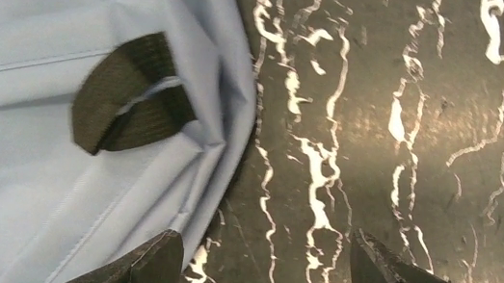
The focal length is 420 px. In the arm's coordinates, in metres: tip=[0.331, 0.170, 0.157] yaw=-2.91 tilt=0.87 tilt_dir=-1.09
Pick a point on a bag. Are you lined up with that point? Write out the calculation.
Bag: pixel (65, 80)
Spot straight below the gripper: (329, 209)
Offset right in the image ≈ -0.132 m
Offset up in the image ≈ 0.076 m
Image right, in the arm's axes = (cos(yaw), sin(yaw)) = (cos(-2.91), sin(-2.91)) = (-0.973, -0.230)
Image up, in the arm's axes = (-sin(yaw), cos(yaw)) = (0.230, -0.973)
Move = offset right × image right + offset up × image up = -0.132 × (-0.973, -0.230) + 0.076 × (0.230, -0.973) = (0.146, -0.044) m
Goal = tip + move = (0.331, 0.170) + (0.146, -0.044) = (0.477, 0.126) m
Distance to move = √(0.146² + (-0.044)²) = 0.152 m
Lined up (within 0.02 m)? 0.152 ≥ 0.02, so no
